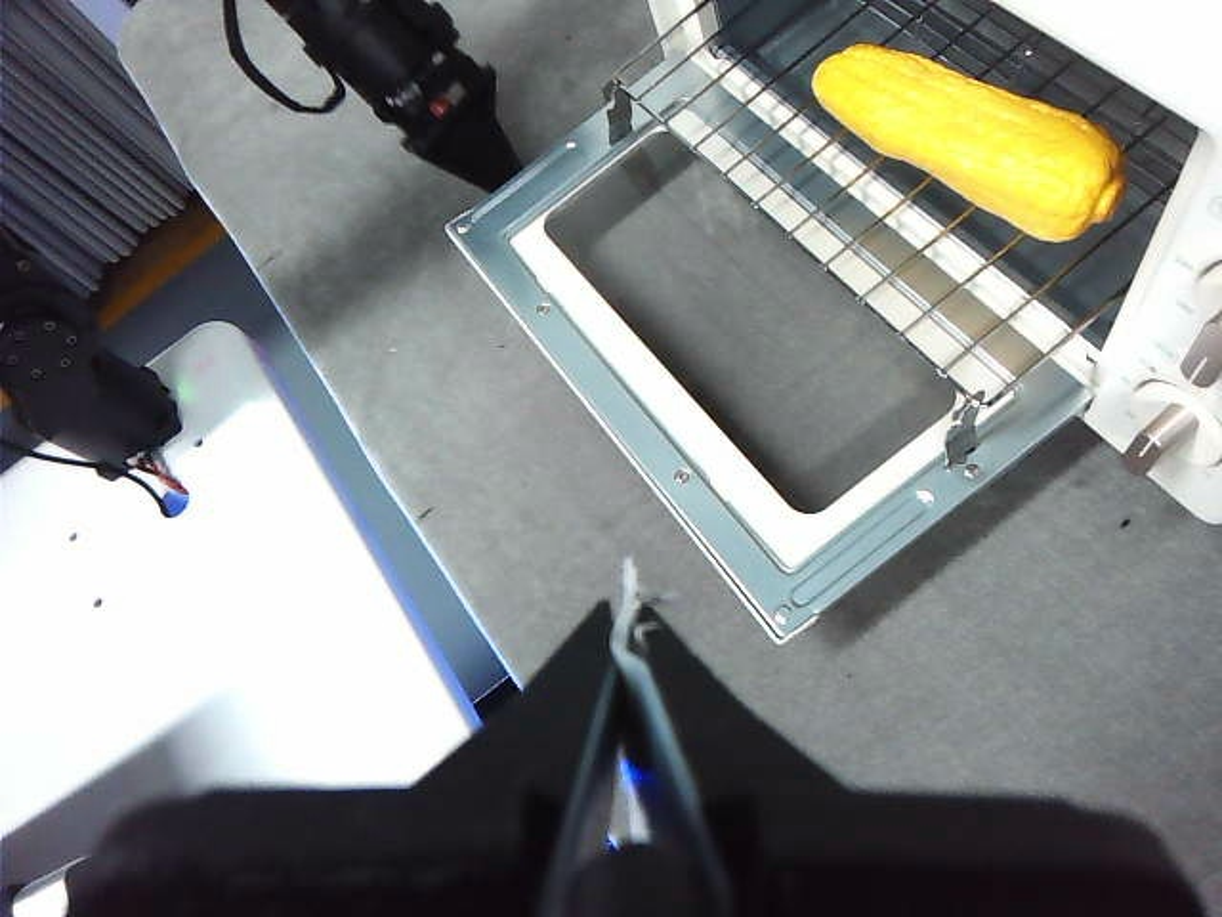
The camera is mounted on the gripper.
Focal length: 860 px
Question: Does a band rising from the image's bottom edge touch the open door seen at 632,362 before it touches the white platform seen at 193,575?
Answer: no

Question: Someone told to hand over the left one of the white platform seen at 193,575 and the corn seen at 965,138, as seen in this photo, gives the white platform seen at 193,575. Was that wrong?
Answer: no

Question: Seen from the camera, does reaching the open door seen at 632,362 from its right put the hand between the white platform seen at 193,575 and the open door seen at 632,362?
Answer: no

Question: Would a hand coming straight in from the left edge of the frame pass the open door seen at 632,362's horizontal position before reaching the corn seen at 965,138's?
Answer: yes

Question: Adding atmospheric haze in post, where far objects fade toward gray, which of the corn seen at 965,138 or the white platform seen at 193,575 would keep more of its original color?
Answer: the corn

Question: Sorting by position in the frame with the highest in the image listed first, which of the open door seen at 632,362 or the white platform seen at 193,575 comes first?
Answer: the open door

